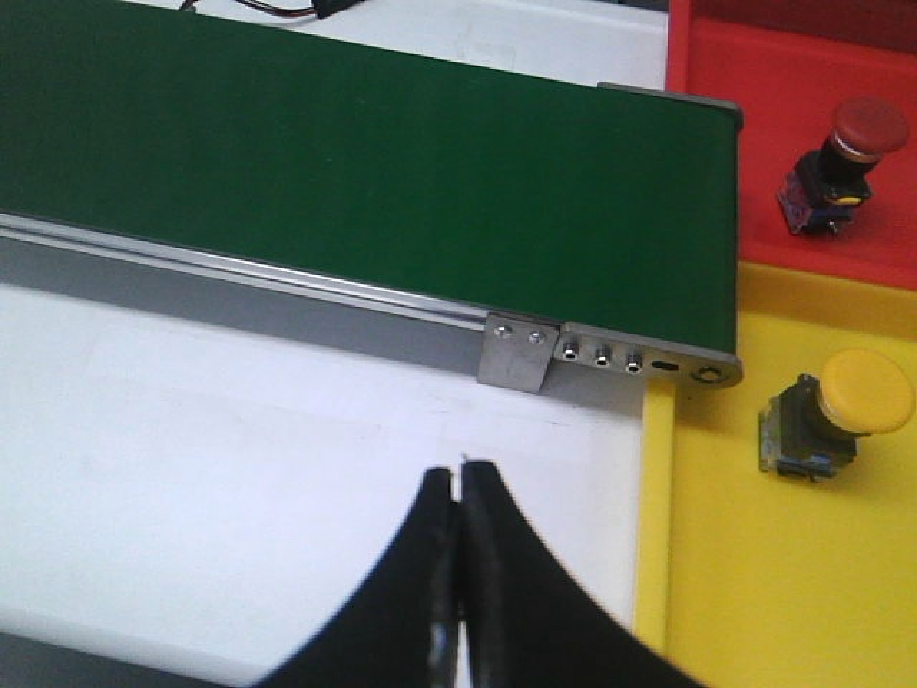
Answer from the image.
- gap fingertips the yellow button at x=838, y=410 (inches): 9.2
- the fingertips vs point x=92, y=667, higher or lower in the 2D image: higher
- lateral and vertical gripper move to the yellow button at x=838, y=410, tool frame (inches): 6.0 to the right, then 2.5 down
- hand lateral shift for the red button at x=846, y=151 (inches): 7.9 to the right
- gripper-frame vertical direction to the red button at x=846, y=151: up
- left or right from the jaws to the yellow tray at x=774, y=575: right
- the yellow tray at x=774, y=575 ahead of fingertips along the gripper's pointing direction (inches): 6.7
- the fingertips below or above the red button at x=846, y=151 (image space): below
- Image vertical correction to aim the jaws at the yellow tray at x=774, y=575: down
